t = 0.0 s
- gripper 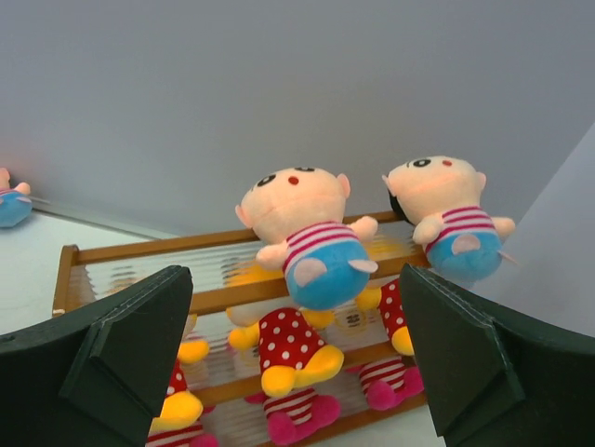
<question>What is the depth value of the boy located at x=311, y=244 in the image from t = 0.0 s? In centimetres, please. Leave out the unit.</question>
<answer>35.4</answer>
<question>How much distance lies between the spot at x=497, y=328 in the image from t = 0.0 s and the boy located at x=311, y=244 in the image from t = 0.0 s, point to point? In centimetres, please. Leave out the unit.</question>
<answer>27.6</answer>
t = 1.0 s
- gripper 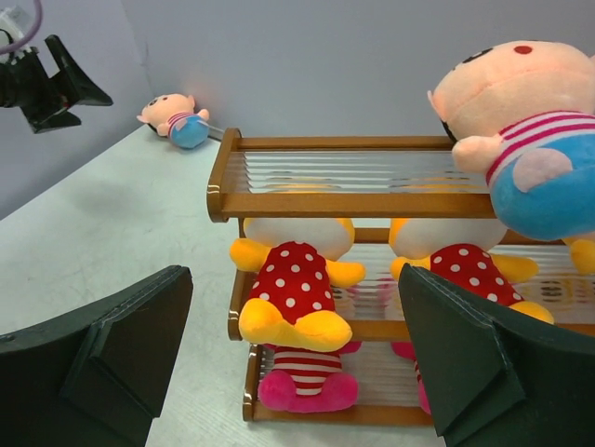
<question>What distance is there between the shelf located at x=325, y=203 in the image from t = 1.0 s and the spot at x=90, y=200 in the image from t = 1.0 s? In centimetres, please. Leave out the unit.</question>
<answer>63.5</answer>
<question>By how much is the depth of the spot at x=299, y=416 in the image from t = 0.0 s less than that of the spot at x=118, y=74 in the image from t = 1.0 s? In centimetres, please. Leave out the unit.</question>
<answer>34.9</answer>
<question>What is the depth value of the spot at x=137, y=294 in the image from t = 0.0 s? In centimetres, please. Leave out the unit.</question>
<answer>10.7</answer>
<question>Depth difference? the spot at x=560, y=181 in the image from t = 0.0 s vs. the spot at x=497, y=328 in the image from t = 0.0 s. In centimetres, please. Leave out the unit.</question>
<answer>49.7</answer>
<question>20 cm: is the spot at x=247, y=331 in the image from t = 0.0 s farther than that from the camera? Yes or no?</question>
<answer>Yes.</answer>
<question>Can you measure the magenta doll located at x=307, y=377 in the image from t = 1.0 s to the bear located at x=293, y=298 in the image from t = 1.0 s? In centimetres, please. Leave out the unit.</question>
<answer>13.7</answer>
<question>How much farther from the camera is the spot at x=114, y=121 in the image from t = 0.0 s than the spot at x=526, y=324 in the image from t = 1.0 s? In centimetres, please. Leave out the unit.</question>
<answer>58.6</answer>
